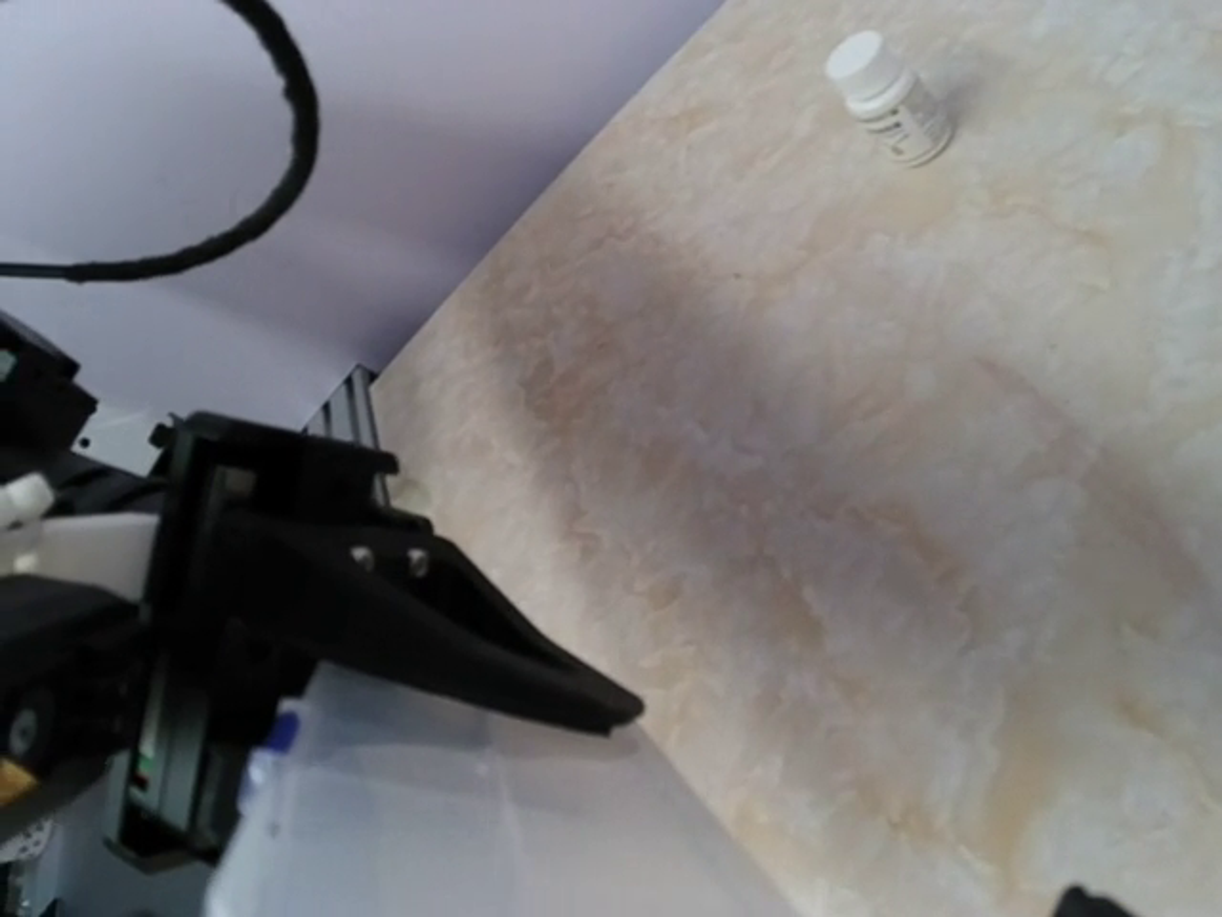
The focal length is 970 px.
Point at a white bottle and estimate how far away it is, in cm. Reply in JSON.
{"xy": [890, 96], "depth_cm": 39.3}
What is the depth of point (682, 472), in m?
0.432
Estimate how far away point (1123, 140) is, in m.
0.343
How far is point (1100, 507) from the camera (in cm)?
28.3
